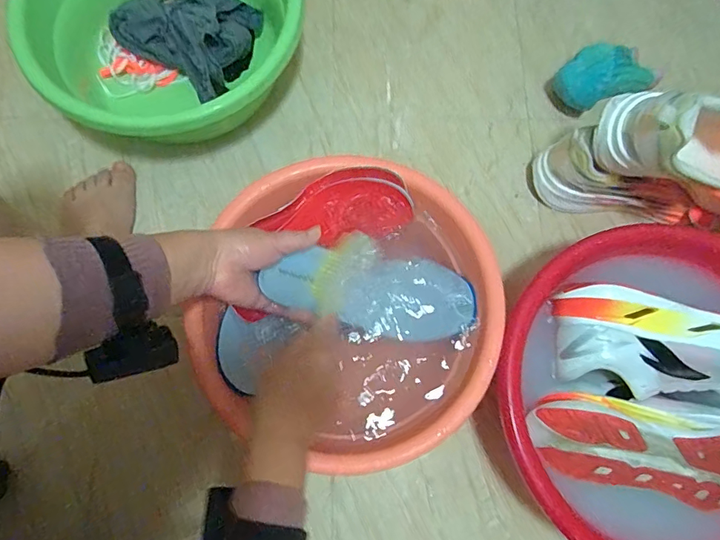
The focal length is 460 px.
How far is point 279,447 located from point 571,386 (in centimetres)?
33.1

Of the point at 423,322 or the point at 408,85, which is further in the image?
the point at 408,85

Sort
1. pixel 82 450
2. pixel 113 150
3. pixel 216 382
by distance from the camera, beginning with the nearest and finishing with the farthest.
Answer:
pixel 216 382 < pixel 82 450 < pixel 113 150

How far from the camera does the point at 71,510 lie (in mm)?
540

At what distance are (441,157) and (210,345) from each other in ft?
1.361

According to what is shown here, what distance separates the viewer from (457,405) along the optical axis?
481 millimetres

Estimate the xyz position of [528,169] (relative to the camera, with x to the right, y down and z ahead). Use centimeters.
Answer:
(24.5, -14.6, 67.1)

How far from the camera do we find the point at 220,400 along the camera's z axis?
1.615 ft

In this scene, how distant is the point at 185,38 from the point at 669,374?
0.738 meters

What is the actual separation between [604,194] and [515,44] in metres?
0.289

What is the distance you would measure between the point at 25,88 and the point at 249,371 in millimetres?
574

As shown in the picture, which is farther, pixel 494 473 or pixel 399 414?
pixel 494 473

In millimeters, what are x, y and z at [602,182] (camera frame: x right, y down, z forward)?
(310, -111, 591)

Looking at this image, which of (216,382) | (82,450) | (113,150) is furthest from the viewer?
(113,150)

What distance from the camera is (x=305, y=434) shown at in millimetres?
496

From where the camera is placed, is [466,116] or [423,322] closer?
[423,322]

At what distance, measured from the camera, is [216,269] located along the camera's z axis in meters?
0.426

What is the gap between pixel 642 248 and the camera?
529 millimetres

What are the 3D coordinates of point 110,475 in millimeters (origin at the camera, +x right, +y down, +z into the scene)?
(-309, 254, 563)

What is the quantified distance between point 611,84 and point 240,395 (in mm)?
653

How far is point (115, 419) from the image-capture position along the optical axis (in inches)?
22.82

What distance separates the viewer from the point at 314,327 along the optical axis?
1.721 ft

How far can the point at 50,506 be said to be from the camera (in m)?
0.535
